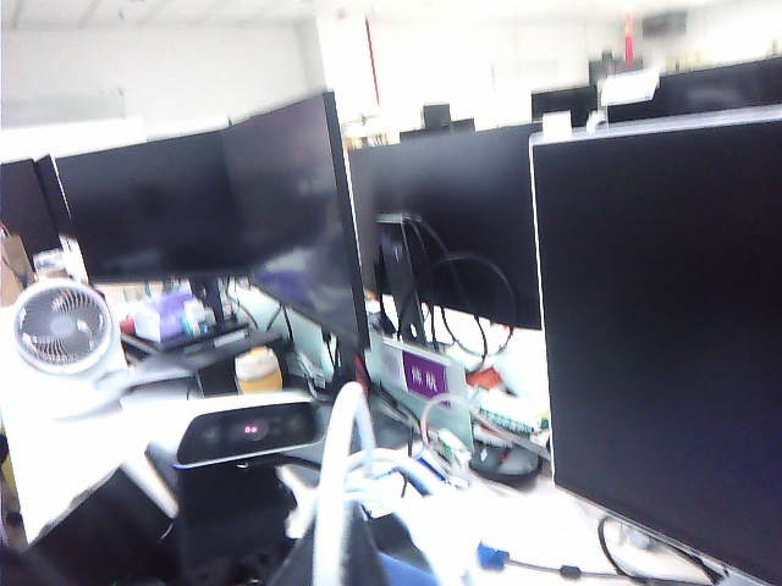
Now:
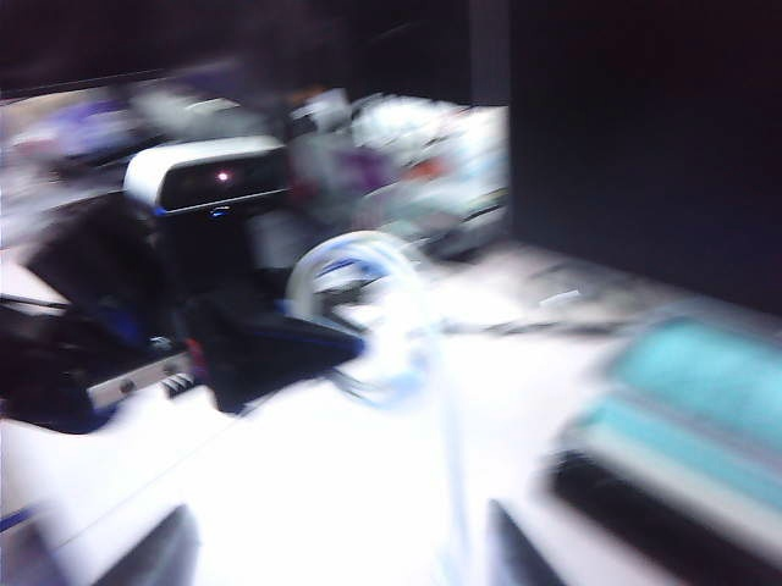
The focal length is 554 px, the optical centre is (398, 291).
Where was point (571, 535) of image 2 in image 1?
out of view
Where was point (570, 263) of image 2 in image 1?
[638, 518]
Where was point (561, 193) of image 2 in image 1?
[625, 446]
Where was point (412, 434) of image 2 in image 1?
out of view
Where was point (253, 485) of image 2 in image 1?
out of view
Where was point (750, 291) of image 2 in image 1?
out of view
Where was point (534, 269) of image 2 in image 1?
hidden
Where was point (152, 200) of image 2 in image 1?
moved
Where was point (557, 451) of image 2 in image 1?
out of view
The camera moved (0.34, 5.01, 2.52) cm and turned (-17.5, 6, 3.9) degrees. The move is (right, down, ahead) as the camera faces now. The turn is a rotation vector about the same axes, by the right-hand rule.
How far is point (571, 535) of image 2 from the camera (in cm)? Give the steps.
Same point in image 1: out of view, so can't triangulate
Depth by eye ≈ 47.4 cm
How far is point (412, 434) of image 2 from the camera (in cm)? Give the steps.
Same point in image 1: out of view, so can't triangulate
Depth by eye ≈ 59.1 cm
